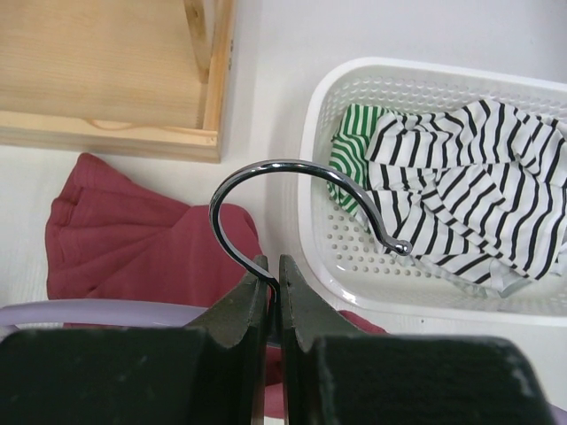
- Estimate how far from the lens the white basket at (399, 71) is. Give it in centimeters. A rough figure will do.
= 34
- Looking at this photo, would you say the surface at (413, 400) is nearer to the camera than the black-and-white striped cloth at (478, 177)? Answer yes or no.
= yes
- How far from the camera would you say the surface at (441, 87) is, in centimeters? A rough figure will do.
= 36
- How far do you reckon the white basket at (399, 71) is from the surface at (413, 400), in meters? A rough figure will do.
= 0.37
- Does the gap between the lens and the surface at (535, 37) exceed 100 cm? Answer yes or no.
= no
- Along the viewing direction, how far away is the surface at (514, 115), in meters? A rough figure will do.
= 0.36
